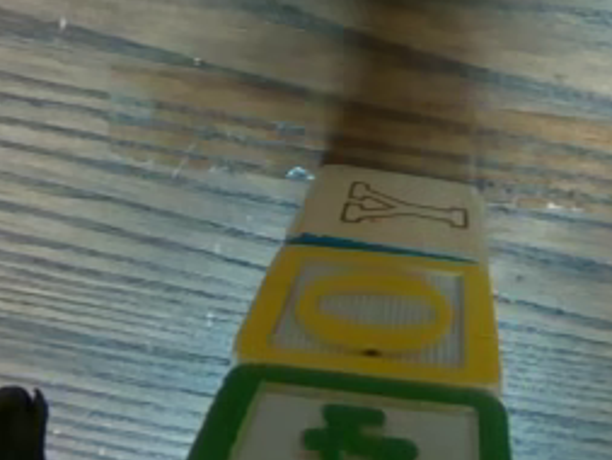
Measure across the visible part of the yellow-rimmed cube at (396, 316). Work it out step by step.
Physical size ≈ 3.0 cm
Opposite edges: (254, 300), (494, 327)
Size in the image = √((494 − 254)² + (327 − 300)²) = 242 px
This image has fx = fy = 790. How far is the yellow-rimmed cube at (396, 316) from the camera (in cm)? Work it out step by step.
Depth = focal length × physical size / size in the image = 790 × 3.0 / 242 = 9.8 cm
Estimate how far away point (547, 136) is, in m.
0.139
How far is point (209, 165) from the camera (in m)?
0.143
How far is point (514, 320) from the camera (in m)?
0.150
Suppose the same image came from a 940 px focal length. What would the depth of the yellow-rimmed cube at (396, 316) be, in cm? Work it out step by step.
Depth = focal length × physical size / size in the image = 940 × 3.0 / 242 = 11.7 cm
